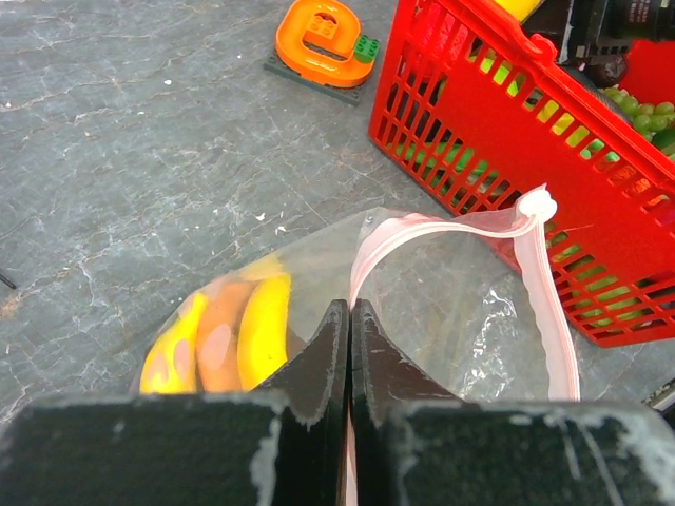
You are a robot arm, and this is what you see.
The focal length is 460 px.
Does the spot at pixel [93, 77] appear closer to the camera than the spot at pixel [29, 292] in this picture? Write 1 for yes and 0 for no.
0
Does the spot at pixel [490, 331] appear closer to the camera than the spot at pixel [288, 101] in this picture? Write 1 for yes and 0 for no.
1
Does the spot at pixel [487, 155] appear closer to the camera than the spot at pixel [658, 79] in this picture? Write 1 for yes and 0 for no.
1
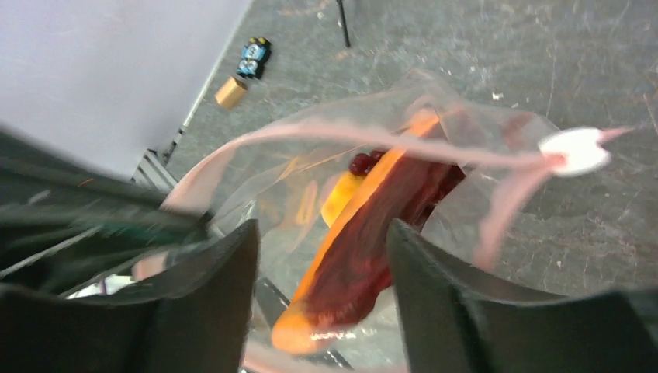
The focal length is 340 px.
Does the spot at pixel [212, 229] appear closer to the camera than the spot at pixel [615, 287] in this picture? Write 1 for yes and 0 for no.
1
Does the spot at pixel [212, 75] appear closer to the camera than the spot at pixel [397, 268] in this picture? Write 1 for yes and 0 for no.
0
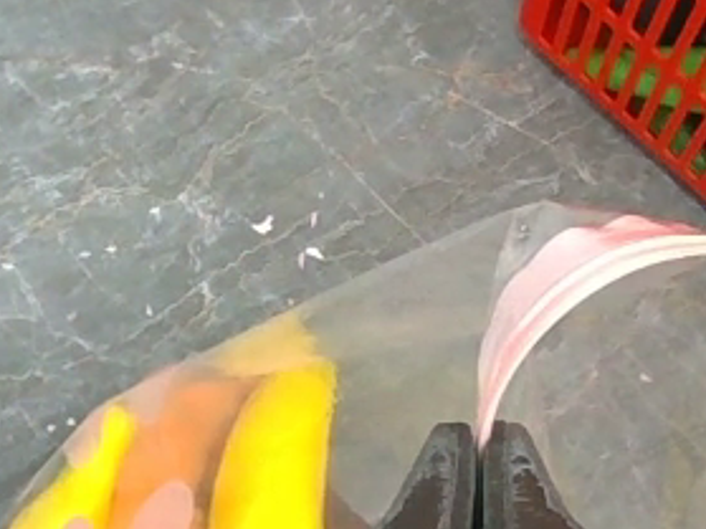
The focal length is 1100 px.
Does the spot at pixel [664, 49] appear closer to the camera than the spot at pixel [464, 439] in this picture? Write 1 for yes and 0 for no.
0
